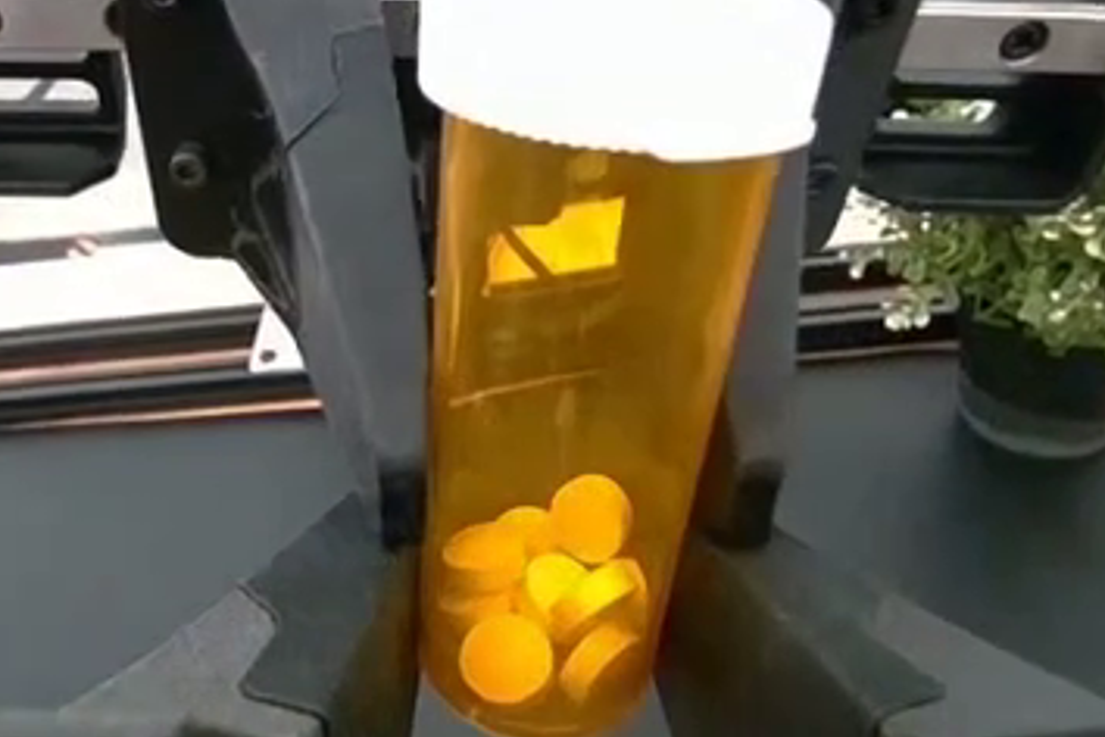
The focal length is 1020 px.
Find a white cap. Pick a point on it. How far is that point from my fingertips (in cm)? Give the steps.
Where the fingertips would meet: pixel (523, 524), depth ~ 11.0 cm
White cap: pixel (632, 54), depth ~ 7.0 cm
Forward = object depth - fingertip depth = 7.0 - 11.0 = -4.0 cm
Right of the fingertips ~ 0.4 cm
Down from the fingertips ~ -3.9 cm
Total distance = sqrt(forward**2 + right**2 + down**2) = sqrt((-4.0)**2 + 0.4**2 + (-3.9)**2) = 5.6 cm
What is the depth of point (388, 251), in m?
0.093
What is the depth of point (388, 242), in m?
0.094
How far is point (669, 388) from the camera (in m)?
0.079
